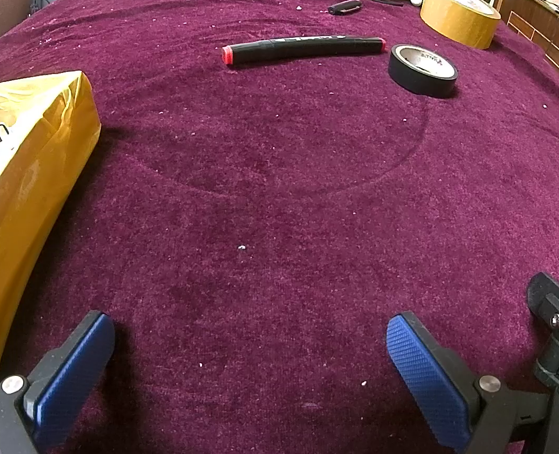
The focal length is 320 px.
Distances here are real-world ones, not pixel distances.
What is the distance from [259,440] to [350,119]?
0.173 meters

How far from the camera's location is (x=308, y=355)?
10.7 centimetres

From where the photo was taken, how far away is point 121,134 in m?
0.166

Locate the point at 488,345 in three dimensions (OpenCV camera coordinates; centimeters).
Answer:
(9.1, 5.1, 11.0)

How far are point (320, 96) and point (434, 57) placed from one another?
0.410 ft

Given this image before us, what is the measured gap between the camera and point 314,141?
0.170m

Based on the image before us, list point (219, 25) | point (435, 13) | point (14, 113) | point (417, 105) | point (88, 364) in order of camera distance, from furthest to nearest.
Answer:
point (435, 13), point (219, 25), point (417, 105), point (14, 113), point (88, 364)

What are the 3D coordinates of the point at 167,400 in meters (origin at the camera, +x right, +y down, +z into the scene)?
(-0.037, 0.060, 0.093)

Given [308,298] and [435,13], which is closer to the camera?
[308,298]

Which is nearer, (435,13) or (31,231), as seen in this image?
(31,231)

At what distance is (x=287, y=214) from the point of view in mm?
141

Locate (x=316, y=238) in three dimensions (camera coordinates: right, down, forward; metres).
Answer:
(0.016, 0.005, 0.135)

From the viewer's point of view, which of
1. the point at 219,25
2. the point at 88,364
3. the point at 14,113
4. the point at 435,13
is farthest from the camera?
the point at 435,13

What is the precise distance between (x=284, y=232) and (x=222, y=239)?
26 millimetres

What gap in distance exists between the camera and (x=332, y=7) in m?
0.290

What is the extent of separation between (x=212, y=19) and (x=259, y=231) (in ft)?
0.850

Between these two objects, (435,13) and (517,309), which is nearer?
(517,309)

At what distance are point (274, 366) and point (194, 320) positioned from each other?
33 millimetres

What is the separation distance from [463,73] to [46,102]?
0.330 metres

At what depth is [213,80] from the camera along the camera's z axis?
0.656ft

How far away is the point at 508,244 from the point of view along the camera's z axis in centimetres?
14.0

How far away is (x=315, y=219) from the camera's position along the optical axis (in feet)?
0.461

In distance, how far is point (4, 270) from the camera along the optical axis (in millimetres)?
89
